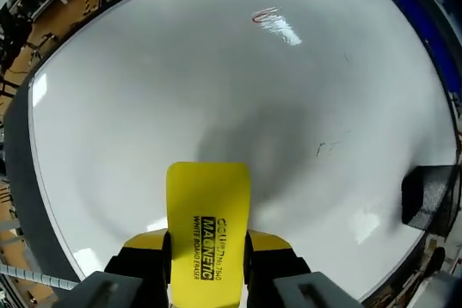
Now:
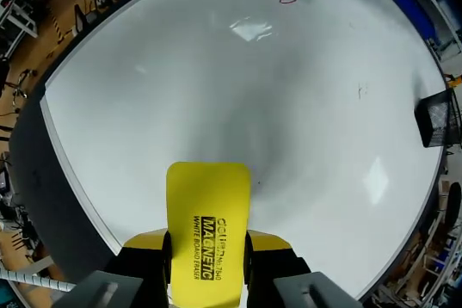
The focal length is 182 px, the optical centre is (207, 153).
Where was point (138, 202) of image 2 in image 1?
[70, 199]
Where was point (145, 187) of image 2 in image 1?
[76, 189]
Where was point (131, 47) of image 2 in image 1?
[92, 61]
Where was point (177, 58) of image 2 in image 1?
[119, 81]
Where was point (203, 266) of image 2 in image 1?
moved
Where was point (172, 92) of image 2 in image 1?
[106, 114]
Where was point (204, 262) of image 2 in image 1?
moved
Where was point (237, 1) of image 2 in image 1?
[201, 17]
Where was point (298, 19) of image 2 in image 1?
[266, 43]
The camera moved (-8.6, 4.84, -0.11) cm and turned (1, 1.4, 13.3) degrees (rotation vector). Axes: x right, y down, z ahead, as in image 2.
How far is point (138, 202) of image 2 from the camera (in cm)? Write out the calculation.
Same point in image 1: (70, 199)
Lens distortion: too large to triangulate
Depth by eye ≈ 16.8 cm
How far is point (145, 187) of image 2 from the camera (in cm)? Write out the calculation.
Same point in image 1: (76, 189)
Lens distortion: too large to triangulate
Depth by eye ≈ 16.8 cm
